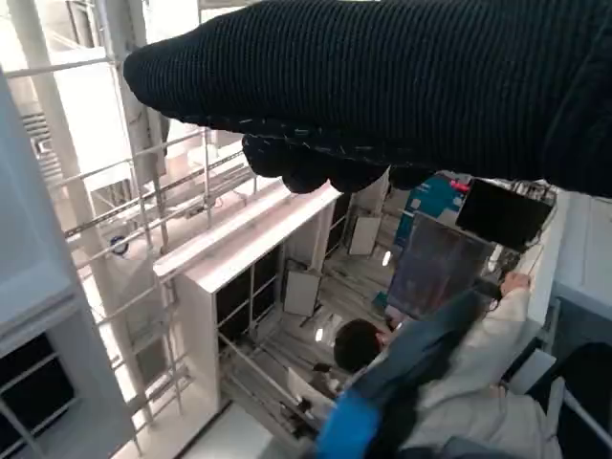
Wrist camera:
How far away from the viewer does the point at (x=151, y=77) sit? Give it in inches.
3.1 inches
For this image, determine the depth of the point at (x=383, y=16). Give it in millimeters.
60 millimeters
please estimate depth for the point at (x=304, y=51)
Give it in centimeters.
6.4 centimeters
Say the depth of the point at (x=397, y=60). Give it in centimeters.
6.0 centimeters
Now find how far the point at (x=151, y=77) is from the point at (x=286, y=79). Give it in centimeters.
3.2 centimeters
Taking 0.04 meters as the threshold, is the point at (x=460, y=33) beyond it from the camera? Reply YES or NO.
YES
